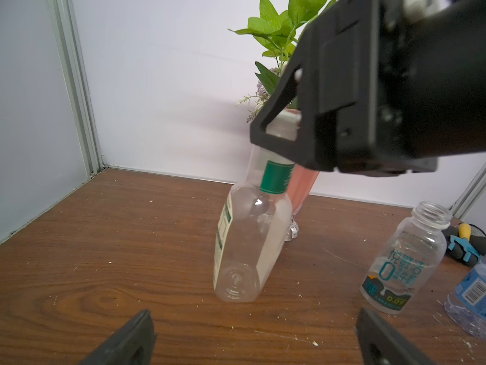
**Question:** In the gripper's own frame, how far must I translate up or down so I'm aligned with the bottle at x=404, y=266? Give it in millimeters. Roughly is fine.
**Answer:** down 115

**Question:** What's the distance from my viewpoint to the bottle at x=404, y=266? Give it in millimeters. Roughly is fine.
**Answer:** 278

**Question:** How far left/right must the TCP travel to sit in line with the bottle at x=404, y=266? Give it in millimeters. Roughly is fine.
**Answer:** right 208

